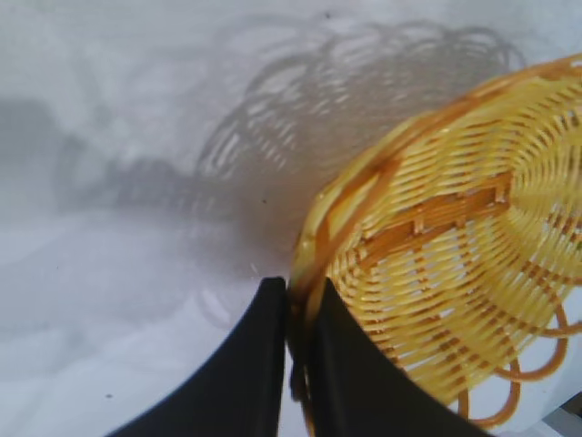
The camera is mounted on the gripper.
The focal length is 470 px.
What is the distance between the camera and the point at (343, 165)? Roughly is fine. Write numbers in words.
nineteen centimetres
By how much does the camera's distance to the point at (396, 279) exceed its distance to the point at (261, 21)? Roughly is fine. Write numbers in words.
three centimetres
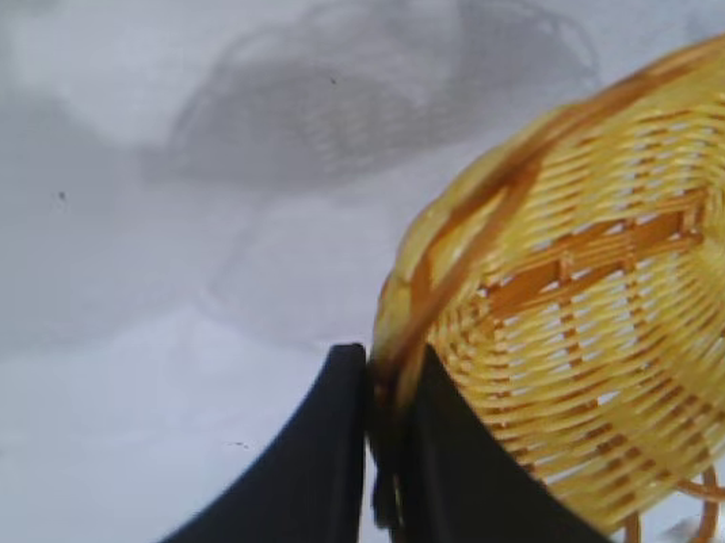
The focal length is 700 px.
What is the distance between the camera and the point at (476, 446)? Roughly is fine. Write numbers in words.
nine centimetres
